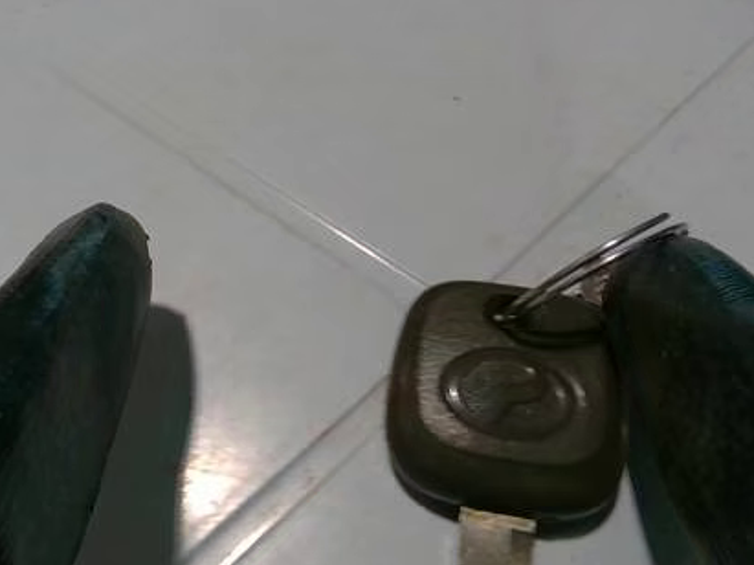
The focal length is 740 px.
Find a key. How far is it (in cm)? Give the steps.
Pixel: (503, 406)
Edges: (402, 482), (617, 482)
Span in the image = 617 - 402 = 215 px
Actual span ≈ 2.7 cm
Depth = focal length × actual span / span in the image = 740 × 2.7 / 215 = 9.3 cm
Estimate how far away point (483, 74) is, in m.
0.15
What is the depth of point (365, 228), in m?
0.13
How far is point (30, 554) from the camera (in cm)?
6.4
